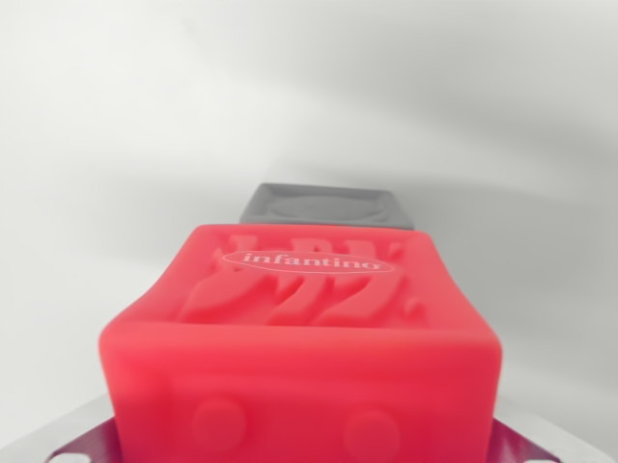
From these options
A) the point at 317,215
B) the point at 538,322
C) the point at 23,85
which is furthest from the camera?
the point at 538,322

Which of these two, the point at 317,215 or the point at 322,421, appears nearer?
the point at 322,421

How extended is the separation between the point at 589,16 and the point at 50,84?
7.99 inches

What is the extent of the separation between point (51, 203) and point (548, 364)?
225 mm

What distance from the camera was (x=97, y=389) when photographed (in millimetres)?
226

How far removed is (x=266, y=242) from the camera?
10.3cm

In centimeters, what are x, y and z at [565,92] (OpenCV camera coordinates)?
(9.5, -5.4, 18.8)

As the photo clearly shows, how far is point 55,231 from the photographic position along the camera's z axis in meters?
0.205

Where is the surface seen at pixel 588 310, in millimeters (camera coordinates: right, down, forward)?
(118, 33, 213)

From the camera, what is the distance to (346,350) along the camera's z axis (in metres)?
0.070

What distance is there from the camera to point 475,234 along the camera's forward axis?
0.669 feet

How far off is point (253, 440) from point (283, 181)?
0.442 feet

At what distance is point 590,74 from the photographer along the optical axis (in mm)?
186

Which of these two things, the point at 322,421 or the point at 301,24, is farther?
the point at 301,24

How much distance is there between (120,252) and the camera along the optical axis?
20.7 cm

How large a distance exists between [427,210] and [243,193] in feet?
0.248

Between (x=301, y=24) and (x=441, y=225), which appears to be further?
(x=441, y=225)

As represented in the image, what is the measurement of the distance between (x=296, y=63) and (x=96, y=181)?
0.094 m

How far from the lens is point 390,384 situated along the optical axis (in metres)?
0.071

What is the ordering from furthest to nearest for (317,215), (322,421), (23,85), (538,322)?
(538,322) > (23,85) > (317,215) > (322,421)

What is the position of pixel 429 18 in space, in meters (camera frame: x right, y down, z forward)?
(0.041, -0.079, 0.181)

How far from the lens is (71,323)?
21.7 centimetres

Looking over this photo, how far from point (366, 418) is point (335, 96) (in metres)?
0.141
